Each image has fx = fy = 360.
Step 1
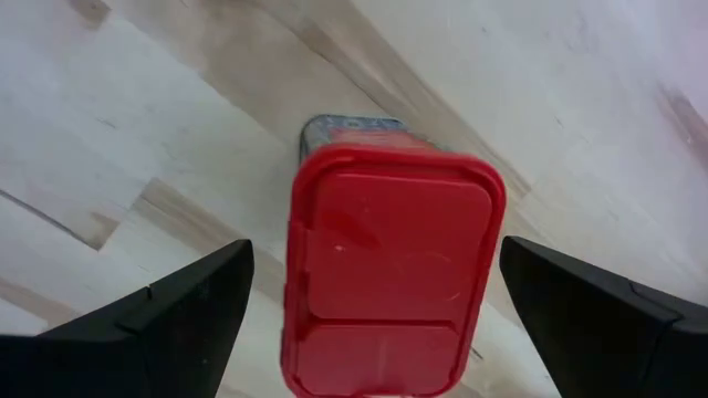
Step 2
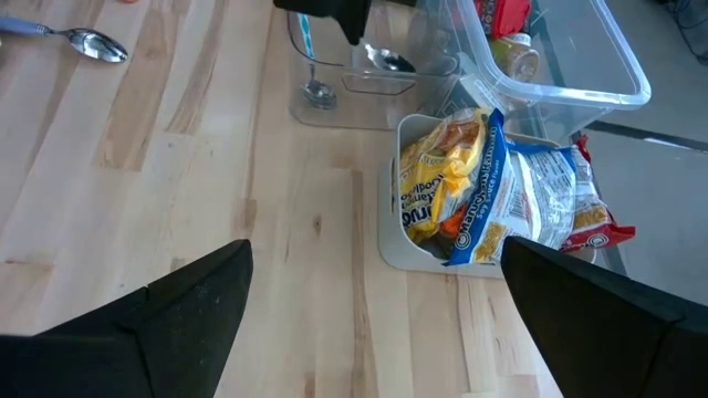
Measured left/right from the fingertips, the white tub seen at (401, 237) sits 3.1 centimetres right.
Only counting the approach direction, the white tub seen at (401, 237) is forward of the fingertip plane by 18.2 centimetres.
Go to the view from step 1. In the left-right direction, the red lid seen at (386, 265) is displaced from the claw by 0.3 centimetres left.
